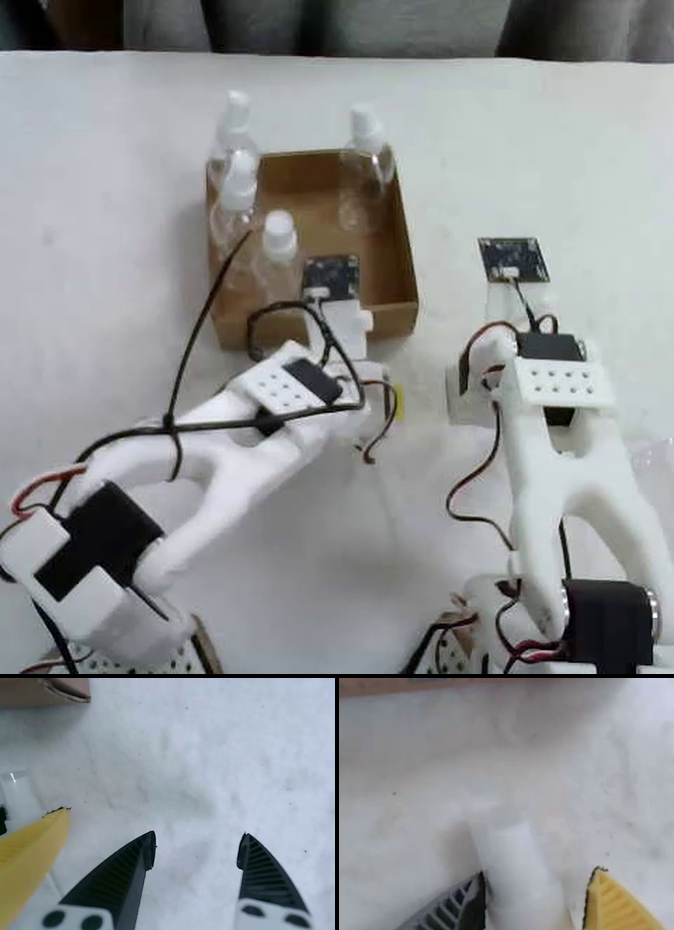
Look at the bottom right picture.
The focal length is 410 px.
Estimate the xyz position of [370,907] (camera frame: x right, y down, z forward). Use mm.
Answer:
(-41, 31, 124)

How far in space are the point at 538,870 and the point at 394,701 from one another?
6.4cm

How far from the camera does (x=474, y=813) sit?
0.129m

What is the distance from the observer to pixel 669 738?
14.1 centimetres

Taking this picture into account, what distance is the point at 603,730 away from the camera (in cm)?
13.6

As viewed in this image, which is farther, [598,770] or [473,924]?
[598,770]

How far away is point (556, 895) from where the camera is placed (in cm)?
11.9

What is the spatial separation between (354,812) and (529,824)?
0.053 metres

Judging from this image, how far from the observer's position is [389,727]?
0.122 meters

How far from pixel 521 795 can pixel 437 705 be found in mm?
37

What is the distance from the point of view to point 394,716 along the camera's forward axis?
122 millimetres

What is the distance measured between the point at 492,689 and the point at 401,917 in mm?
75

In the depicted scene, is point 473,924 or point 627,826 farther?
point 627,826

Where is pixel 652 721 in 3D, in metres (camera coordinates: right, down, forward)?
(0.049, -0.028, 0.139)

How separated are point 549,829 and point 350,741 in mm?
65

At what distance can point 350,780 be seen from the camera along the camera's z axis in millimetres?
121

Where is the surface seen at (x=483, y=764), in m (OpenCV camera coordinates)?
(-0.007, -0.012, 0.128)

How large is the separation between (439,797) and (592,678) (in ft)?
0.202

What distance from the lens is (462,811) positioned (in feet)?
0.419

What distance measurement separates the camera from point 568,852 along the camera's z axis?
0.136 meters
